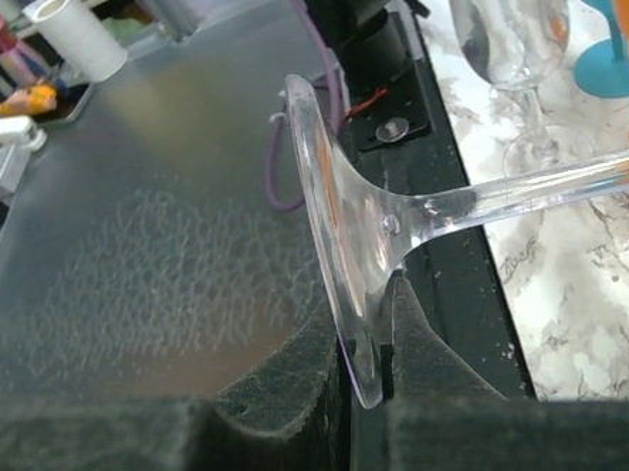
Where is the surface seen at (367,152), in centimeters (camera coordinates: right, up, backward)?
(4.8, 7.4, -54.6)

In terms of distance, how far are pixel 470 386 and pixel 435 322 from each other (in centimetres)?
34.5

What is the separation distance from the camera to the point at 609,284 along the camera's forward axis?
373 mm

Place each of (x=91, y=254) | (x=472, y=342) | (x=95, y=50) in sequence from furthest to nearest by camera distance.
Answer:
(x=95, y=50) → (x=91, y=254) → (x=472, y=342)

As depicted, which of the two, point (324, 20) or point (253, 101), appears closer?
point (324, 20)

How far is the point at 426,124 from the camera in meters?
0.528

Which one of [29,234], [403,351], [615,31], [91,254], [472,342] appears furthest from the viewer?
[29,234]

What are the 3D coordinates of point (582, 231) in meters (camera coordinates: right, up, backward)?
(0.184, 0.002, -0.403)

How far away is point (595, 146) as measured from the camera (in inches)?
17.32

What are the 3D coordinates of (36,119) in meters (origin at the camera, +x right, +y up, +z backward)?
(-0.354, 0.151, -0.843)

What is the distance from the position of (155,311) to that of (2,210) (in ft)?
1.023

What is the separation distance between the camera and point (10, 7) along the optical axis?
226.1 cm

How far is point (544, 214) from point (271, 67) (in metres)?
0.391

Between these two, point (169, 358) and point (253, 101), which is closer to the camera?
point (169, 358)

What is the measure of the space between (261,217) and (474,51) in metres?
0.251

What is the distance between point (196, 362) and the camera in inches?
19.34

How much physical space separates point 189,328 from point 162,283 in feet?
0.221

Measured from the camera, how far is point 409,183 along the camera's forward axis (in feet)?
1.654

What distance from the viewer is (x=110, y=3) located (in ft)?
7.269

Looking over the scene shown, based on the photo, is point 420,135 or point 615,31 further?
point 420,135

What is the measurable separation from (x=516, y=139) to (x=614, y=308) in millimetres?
171

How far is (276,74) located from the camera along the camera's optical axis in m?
0.690

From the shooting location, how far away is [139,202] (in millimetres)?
654
